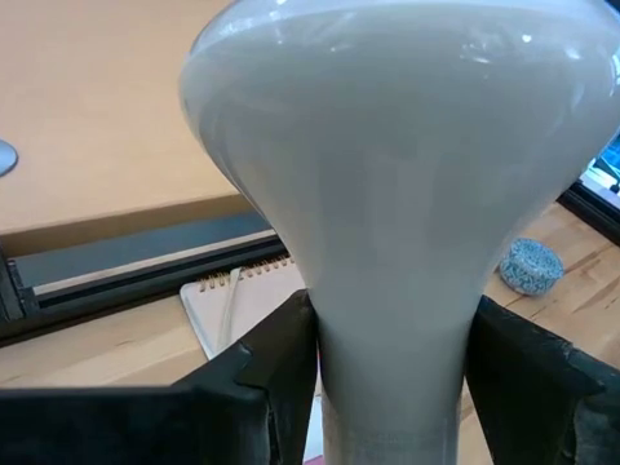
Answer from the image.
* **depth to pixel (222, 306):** 0.33 m
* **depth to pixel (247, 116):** 0.07 m
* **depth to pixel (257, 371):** 0.07 m
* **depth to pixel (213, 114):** 0.07 m
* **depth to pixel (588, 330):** 0.42 m
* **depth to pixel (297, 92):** 0.06 m
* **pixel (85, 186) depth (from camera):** 0.38 m
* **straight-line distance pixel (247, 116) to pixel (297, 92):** 0.01 m
